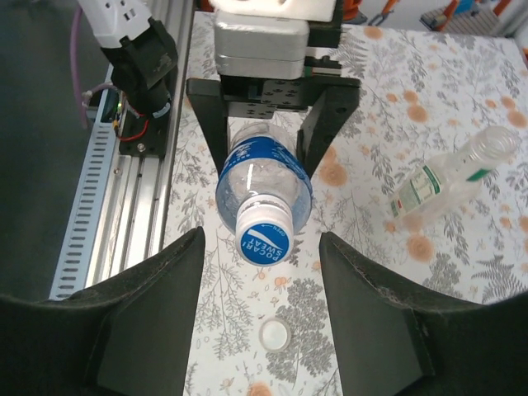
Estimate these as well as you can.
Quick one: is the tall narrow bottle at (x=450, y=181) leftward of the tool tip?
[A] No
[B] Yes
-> A
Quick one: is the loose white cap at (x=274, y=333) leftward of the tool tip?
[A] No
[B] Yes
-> A
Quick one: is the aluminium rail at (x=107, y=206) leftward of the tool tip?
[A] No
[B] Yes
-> B
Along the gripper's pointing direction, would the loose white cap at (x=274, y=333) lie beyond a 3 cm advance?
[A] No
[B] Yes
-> B
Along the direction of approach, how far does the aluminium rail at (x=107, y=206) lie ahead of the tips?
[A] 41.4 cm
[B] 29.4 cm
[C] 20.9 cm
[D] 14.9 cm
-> C
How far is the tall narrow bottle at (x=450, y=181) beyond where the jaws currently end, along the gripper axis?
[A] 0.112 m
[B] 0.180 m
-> B
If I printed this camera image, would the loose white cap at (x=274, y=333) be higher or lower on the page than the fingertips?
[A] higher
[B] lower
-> B
